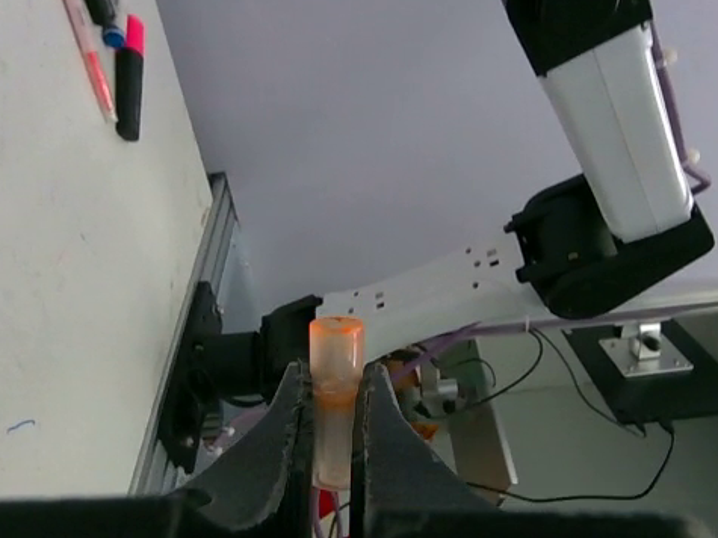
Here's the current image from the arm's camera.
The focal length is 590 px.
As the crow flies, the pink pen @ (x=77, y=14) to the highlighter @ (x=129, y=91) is 7.3 cm.
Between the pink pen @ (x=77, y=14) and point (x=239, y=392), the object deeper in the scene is point (x=239, y=392).
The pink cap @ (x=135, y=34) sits 49.7 cm from the camera.
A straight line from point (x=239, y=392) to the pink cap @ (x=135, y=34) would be 32.6 cm long.
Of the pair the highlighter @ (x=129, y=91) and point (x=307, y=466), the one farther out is the highlighter @ (x=129, y=91).
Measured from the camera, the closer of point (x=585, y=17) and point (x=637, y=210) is point (x=585, y=17).
